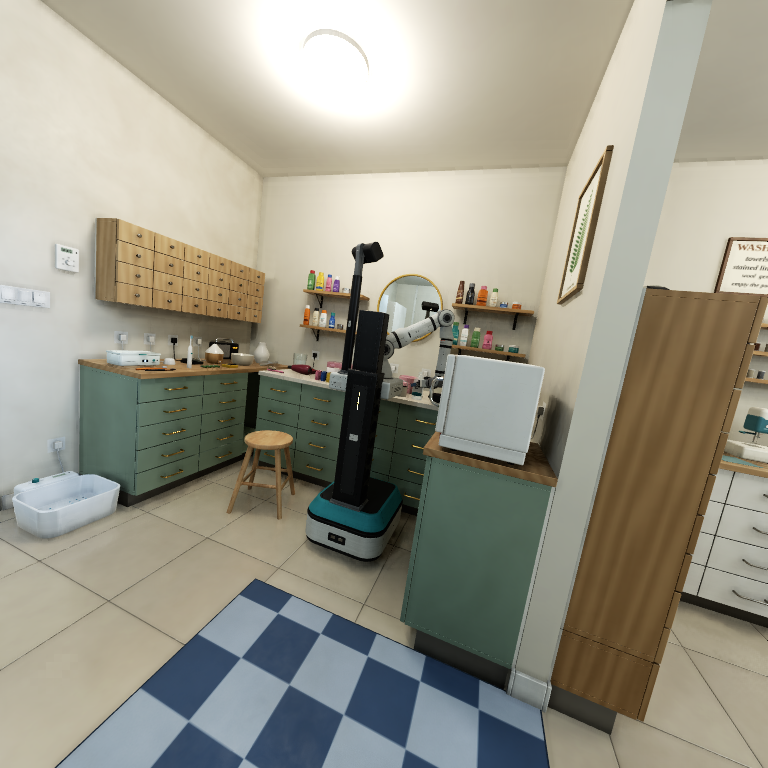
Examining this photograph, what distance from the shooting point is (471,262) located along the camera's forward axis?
2.376m

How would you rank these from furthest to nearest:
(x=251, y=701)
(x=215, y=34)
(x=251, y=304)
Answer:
(x=251, y=304) → (x=215, y=34) → (x=251, y=701)

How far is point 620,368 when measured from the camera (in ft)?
2.977

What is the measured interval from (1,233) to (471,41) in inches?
92.09

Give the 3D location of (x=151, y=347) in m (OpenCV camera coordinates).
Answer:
(-1.655, -0.260, 2.214)

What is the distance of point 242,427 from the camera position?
8.124 feet

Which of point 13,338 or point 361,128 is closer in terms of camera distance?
point 13,338

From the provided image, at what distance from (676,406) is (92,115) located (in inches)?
117.53

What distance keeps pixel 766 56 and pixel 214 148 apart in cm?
311.5

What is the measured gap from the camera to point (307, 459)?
7.587ft

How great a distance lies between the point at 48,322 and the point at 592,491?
2.645m

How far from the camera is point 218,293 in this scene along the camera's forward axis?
95.47 inches

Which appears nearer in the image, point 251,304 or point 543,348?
point 543,348

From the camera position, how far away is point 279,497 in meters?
1.893

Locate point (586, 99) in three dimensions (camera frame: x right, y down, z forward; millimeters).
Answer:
(1029, -1446, 1581)

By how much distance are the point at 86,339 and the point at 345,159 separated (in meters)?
2.164

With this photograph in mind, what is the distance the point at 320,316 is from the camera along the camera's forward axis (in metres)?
2.681

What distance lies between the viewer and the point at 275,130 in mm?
2184

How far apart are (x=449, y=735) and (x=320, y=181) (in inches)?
135.09

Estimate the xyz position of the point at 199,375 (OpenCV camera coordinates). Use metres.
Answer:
(-1.190, -0.055, 2.006)

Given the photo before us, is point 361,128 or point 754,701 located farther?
point 361,128

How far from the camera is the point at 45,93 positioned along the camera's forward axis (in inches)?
60.15

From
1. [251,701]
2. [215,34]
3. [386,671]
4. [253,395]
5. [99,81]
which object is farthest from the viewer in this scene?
[253,395]
